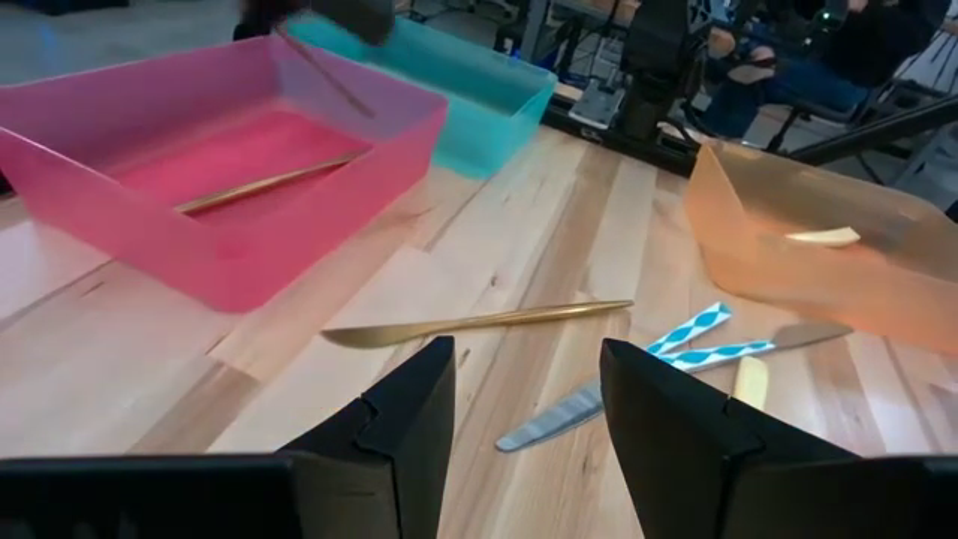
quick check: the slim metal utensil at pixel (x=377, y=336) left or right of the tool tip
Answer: Left
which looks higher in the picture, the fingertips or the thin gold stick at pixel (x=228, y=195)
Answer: The thin gold stick at pixel (x=228, y=195)
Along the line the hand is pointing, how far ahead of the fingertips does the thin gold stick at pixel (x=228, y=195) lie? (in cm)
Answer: Roughly 25.0 centimeters
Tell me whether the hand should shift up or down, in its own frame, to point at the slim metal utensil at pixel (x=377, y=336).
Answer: Down
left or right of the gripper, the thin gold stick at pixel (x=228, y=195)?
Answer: Left
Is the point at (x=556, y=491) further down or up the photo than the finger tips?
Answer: Down
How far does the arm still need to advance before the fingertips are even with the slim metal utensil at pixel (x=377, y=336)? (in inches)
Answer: Roughly 6.4 inches
